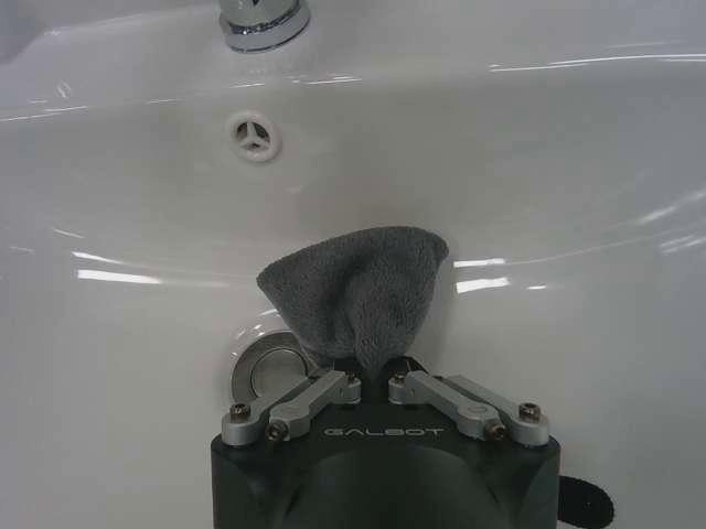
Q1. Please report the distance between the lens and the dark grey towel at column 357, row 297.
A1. 18.2 cm

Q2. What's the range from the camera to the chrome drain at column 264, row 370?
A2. 26.1 cm

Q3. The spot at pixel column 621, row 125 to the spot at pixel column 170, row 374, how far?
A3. 27.7 cm

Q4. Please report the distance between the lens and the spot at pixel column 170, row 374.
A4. 27.0 cm

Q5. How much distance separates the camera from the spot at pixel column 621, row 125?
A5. 18.1 cm

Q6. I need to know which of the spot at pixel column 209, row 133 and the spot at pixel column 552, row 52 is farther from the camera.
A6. the spot at pixel column 209, row 133

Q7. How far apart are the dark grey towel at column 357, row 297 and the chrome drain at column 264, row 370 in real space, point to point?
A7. 10.9 cm

